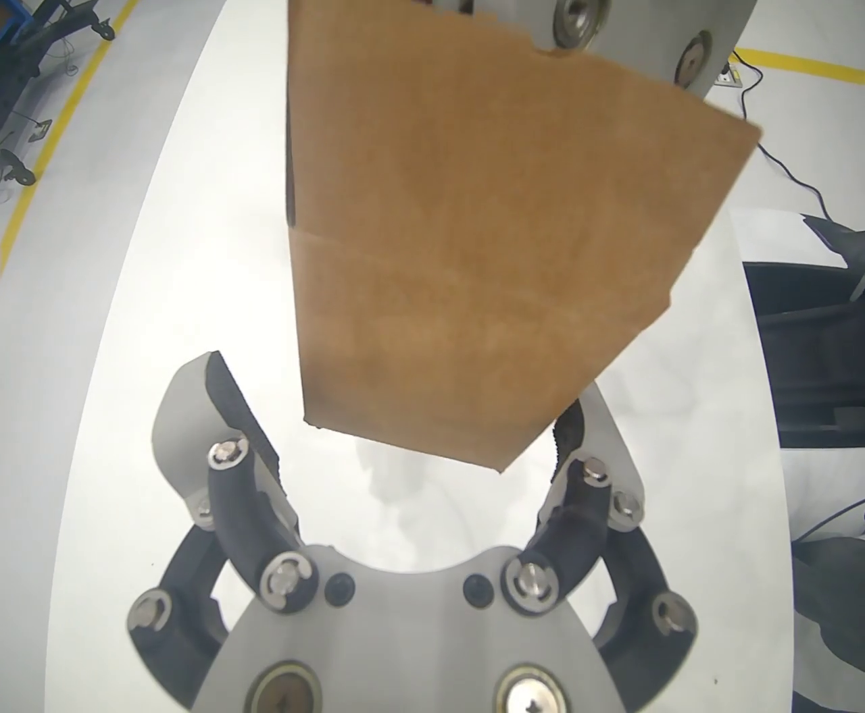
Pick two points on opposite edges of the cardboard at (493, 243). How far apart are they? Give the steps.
Actual size ≈ 6.8 cm
Edges: (290, 193), (670, 288)
Size in the image = sqrt((670 - 290)^2 + (288 - 193)^2) = 392 px
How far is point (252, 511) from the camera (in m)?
0.070
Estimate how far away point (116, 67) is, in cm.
140.8
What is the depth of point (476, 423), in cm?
9.7
